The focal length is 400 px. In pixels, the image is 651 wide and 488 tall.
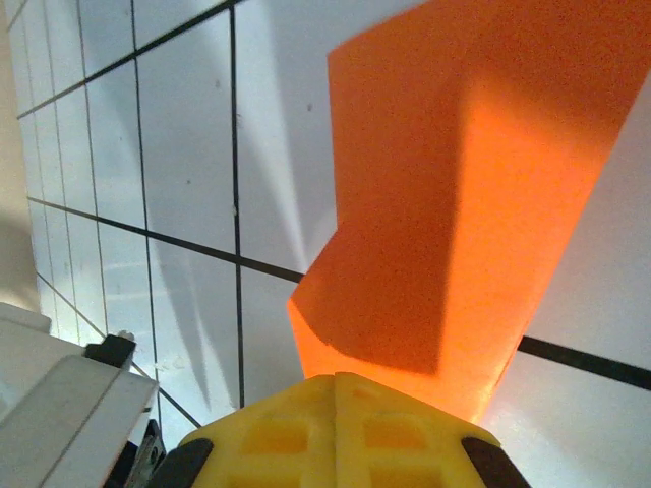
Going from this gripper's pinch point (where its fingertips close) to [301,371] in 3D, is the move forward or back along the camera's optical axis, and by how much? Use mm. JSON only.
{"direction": "forward", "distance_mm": 54}

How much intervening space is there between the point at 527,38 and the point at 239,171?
11.1 centimetres

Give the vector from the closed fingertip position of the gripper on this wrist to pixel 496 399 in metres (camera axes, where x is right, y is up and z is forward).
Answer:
(0.039, -0.001, 0.001)

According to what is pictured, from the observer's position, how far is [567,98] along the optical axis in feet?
0.24

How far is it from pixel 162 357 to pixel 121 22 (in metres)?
0.20

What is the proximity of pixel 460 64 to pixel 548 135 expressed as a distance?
0.083 feet

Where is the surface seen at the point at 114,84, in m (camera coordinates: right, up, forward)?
(-0.132, 0.102, 0.249)

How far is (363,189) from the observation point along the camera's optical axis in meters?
0.11

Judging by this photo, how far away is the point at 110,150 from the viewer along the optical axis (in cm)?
26.8

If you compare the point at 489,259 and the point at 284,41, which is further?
the point at 284,41

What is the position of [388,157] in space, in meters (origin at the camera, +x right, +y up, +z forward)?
(0.016, 0.024, 0.105)

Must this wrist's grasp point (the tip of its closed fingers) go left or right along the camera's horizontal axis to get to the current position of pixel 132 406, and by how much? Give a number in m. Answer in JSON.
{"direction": "left", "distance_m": 0.044}

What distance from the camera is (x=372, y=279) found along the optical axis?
0.11m

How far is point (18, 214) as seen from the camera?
578 mm

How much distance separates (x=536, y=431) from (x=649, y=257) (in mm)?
44

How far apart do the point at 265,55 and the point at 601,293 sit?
123mm

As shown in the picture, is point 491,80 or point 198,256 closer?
point 491,80

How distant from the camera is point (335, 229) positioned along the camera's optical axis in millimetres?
125

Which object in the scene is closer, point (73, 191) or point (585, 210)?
point (585, 210)

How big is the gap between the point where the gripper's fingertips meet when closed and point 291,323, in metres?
0.06

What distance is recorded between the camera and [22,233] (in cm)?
58.0

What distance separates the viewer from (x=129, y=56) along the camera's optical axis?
0.23 meters

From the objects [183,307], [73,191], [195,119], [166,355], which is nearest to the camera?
[195,119]

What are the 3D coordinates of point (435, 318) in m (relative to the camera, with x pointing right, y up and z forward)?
(0.027, -0.017, 0.097)

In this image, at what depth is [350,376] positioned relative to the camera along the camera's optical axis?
8.7 centimetres

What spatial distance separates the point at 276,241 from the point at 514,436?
3.75 inches

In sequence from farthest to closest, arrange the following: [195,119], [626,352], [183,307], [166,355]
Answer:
[166,355] > [183,307] > [195,119] > [626,352]
